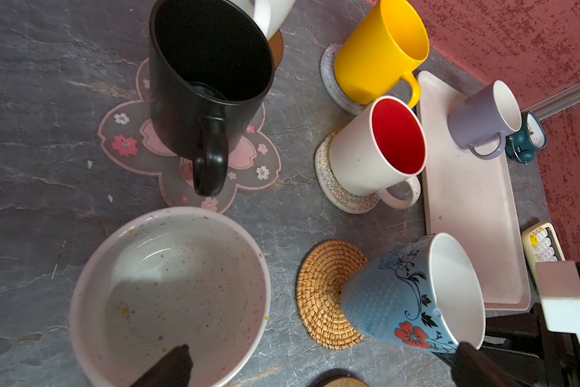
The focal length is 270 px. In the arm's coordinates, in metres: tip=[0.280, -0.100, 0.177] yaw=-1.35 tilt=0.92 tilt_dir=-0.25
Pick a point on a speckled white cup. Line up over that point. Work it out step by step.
Speckled white cup: pixel (172, 283)
Spot straight below the gripper: (256, 340)
Offset right in the image ≈ -0.041 m
Offset up in the image ≈ 0.033 m
Image right, in the arm's axes = (cos(yaw), sin(yaw)) = (cos(-1.35), sin(-1.35)) = (0.219, -0.976)
Image up, in the arm's axes = (-sin(yaw), cos(yaw)) = (0.976, 0.219)
Move = offset right × image right + offset up × image up = -0.041 × (0.219, -0.976) + 0.033 × (0.976, 0.219) = (0.023, 0.047) m
Target = tip + move = (0.280, -0.100) + (0.023, 0.047) = (0.303, -0.053) m
Distance to move = √(0.023² + 0.047²) = 0.052 m
Lined up before moving (within 0.02 m)? 0.052 ≥ 0.02, so no
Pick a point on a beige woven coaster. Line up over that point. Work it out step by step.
Beige woven coaster: pixel (336, 258)
Spot straight below the gripper: (256, 340)
Offset right in the image ≈ 0.119 m
Offset up in the image ≈ 0.061 m
Image right, in the arm's axes = (cos(yaw), sin(yaw)) = (cos(-1.35), sin(-1.35)) = (0.219, -0.976)
Image up, in the arm's axes = (-sin(yaw), cos(yaw)) = (0.976, 0.219)
Move = offset right × image right + offset up × image up = 0.119 × (0.219, -0.976) + 0.061 × (0.976, 0.219) = (0.086, -0.103) m
Target = tip + move = (0.280, -0.100) + (0.086, -0.103) = (0.366, -0.203) m
Distance to move = √(0.086² + (-0.103)²) = 0.134 m
Lined up before moving (within 0.02 m)? 0.134 ≥ 0.02, so no
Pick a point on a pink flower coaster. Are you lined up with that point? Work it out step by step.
Pink flower coaster: pixel (133, 146)
Spot straight below the gripper: (256, 340)
Offset right in the image ≈ -0.086 m
Offset up in the image ≈ 0.137 m
Image right, in the arm's axes = (cos(yaw), sin(yaw)) = (cos(-1.35), sin(-1.35)) = (0.219, -0.976)
Image up, in the arm's axes = (-sin(yaw), cos(yaw)) = (0.976, 0.219)
Move = offset right × image right + offset up × image up = -0.086 × (0.219, -0.976) + 0.137 × (0.976, 0.219) = (0.115, 0.114) m
Target = tip + move = (0.280, -0.100) + (0.115, 0.114) = (0.395, 0.014) m
Distance to move = √(0.115² + 0.114²) = 0.162 m
Lined up (within 0.02 m)? 0.162 ≥ 0.02, so no
